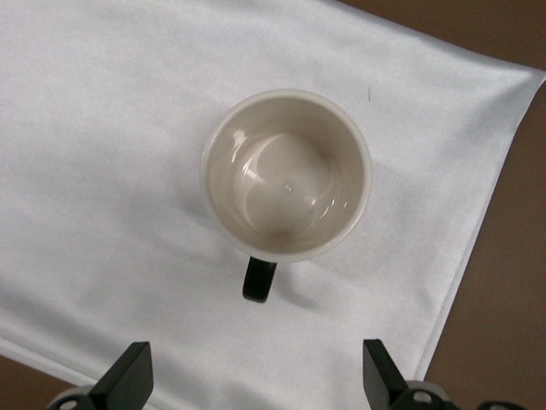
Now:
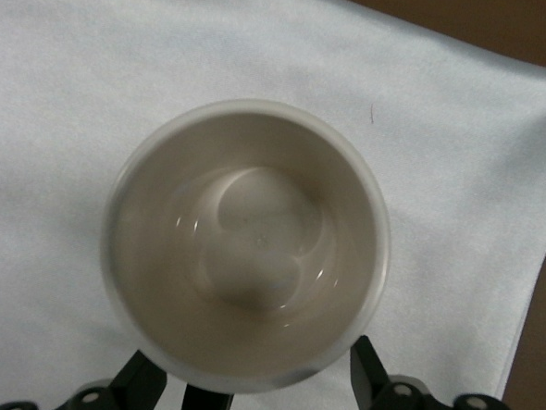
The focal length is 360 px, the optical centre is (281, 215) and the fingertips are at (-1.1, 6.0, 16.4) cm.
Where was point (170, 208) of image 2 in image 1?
[229, 162]
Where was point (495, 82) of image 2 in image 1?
[460, 70]
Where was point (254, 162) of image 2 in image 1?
[284, 130]
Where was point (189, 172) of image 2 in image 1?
[242, 135]
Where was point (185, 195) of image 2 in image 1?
[237, 153]
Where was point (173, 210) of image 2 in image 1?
[230, 163]
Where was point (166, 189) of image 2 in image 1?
[229, 146]
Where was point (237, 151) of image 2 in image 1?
[274, 121]
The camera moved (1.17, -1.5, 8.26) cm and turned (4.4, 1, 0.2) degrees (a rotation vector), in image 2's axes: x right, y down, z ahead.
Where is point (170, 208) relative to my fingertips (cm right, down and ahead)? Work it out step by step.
Same point in image 1: (229, 162)
Lens distortion: small
Without the rotation = (229, 162) rotated by (-4.4, -1, -0.2) degrees = (223, 190)
Parallax in x = 223 - 170 = 53 px
Pixels from centre = 223 - 281 = -58 px
Depth = (focal length × move right - pixels from centre × move ahead) / parallax = (360 × 1.17 - (-58) × 8.26) / 53 = (421.2 - (-479.08)) / 53 = 900.28 / 53 = 17.0 cm
Right of the camera = (x - centre x) × depth / focal length = (170 - 281) × 17.0 / 360 = -5.2 cm
Down from the camera = (y - centre y) × depth / focal length = (208 - 215) × 17.0 / 360 = -0.3 cm
From the fingertips = (right, down, depth) - fingertips = (-5.2, -0.3, 17.0) - (-1.1, 6.0, 16.4) = (-4.1, -6.3, 0.6) cm
Would closing now pinch that exact spot? no
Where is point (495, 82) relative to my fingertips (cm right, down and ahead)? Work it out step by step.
Same point in image 1: (460, 70)
Lens distortion: small
Without the rotation = (460, 70) rotated by (-4.4, -1, -0.2) degrees = (447, 102)
Parallax in x = 447 - 495 = -48 px
Pixels from centre = 447 - 281 = 166 px
Depth = (focal length × move right - pixels from centre × move ahead) / parallax = (360 × 1.17 - 166 × 8.26) / (-48) = (421.2 - 1371.16) / (-48) = -949.96 / (-48) = 19.8 cm
Right of the camera ≈ 11.9 cm
Down from the camera ≈ -7.4 cm
From the fingertips = (right, down, depth) - fingertips = (11.9, -7.4, 19.8) - (-1.1, 6.0, 16.4) = (13.0, -13.4, 3.4) cm
Would closing now pinch that exact spot? no
